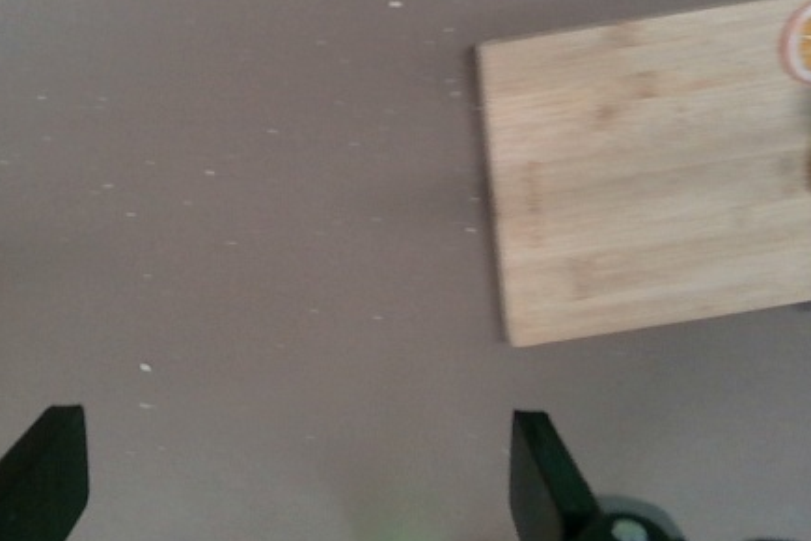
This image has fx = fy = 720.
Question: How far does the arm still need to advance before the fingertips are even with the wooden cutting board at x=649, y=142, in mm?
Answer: roughly 345 mm

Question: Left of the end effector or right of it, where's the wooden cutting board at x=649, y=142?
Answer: right

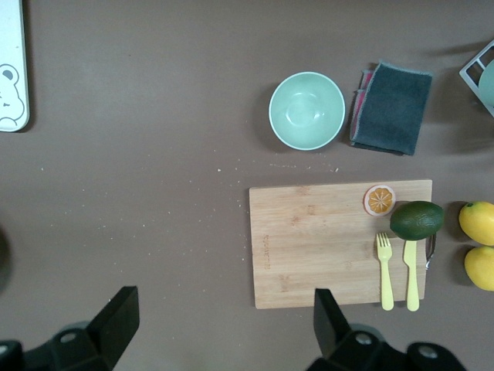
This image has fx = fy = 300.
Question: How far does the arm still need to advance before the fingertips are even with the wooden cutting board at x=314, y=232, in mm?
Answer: roughly 374 mm

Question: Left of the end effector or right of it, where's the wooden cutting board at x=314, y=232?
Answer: right

